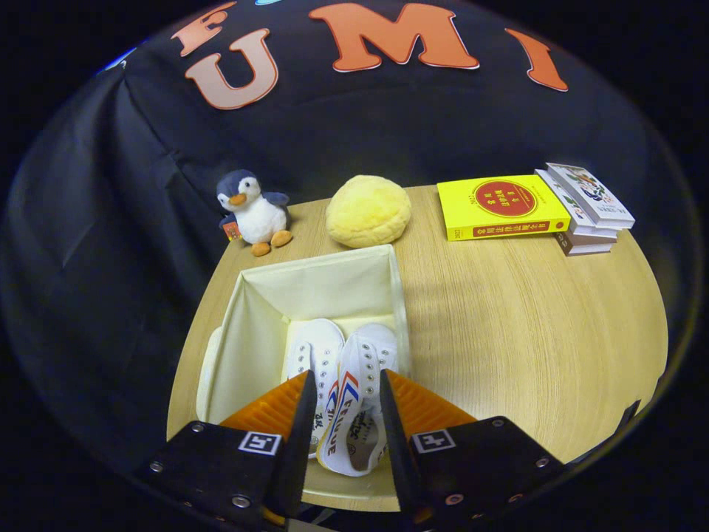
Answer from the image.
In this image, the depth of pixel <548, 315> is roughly 289 millimeters.
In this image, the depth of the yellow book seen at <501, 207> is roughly 400 millimeters.
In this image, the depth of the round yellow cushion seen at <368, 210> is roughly 408 millimeters.
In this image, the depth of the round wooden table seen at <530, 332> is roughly 281 millimeters.
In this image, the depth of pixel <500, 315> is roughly 318 millimeters.
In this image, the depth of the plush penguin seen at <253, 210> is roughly 494 millimeters.
